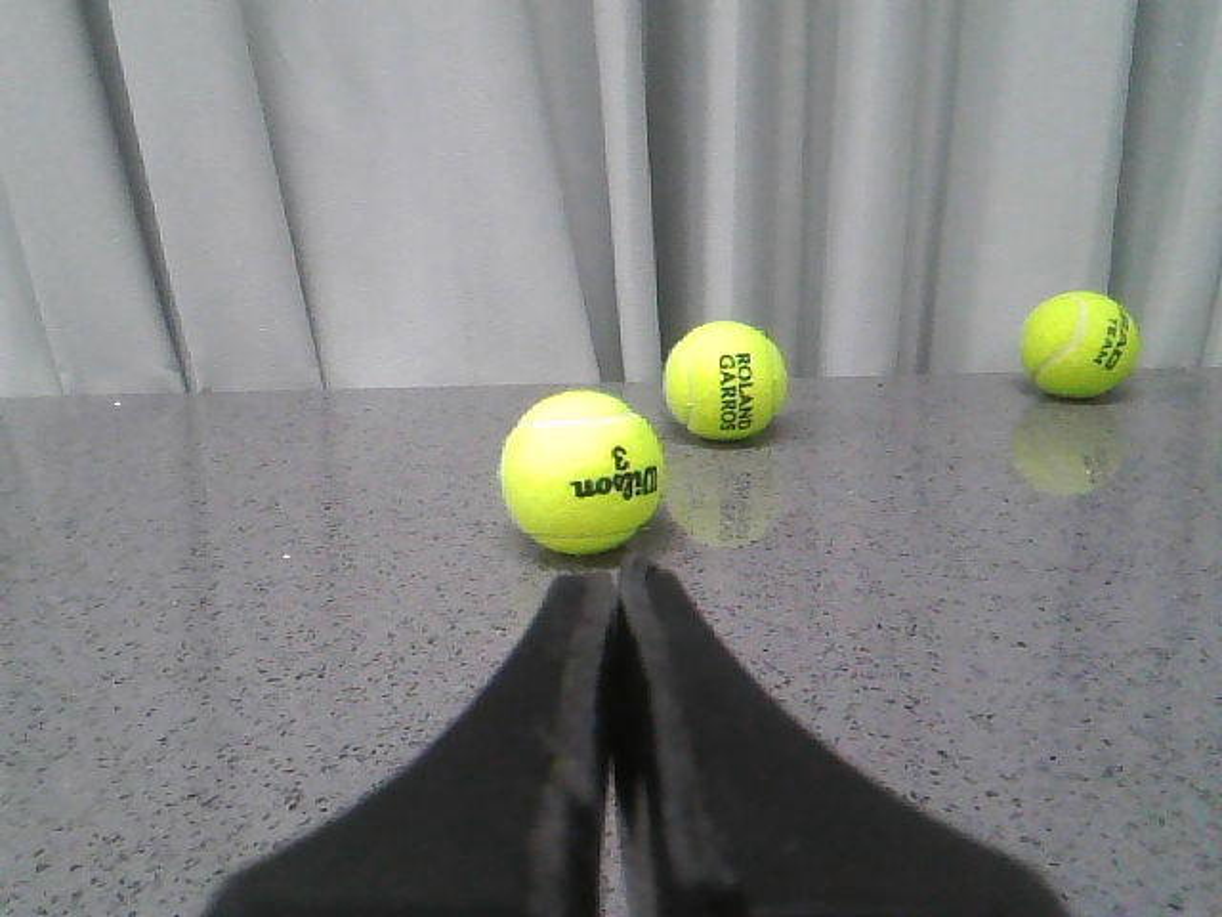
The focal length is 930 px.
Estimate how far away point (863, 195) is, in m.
0.62
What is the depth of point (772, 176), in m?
0.63
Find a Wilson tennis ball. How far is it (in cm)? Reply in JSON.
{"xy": [583, 467], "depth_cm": 36.3}
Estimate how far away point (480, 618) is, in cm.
34.8
